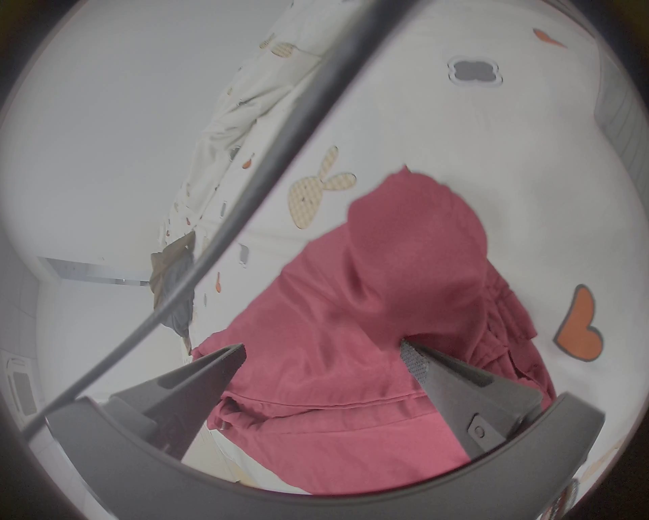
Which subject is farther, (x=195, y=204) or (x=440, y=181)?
(x=195, y=204)

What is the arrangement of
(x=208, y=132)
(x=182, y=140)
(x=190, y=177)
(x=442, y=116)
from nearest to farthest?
(x=442, y=116) → (x=208, y=132) → (x=190, y=177) → (x=182, y=140)

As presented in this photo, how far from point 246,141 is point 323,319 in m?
0.42

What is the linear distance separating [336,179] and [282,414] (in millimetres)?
246

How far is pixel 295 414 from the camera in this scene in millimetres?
137

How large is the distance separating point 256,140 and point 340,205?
0.28 m

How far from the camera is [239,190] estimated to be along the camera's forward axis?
308 millimetres

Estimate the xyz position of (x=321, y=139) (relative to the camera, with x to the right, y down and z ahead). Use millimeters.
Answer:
(-3, -129, 164)

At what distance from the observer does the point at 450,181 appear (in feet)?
0.28

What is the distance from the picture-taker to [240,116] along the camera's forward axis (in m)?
0.28

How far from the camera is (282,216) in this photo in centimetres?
19.6

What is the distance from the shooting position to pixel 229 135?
1.074ft

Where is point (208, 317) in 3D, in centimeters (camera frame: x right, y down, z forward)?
(-29.5, 14.1, 38.9)

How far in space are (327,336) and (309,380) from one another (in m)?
0.05

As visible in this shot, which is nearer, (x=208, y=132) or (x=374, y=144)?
(x=374, y=144)

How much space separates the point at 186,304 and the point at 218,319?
339mm

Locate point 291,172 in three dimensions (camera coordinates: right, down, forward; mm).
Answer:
(-39, -105, 194)

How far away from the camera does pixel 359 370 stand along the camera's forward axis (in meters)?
0.11

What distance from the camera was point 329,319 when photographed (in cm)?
11.8

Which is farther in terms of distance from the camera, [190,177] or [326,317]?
[190,177]

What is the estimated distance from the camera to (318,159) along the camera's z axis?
0.542 feet

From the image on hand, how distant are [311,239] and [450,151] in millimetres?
130

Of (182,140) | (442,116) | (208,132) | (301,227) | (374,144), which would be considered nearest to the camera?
(442,116)
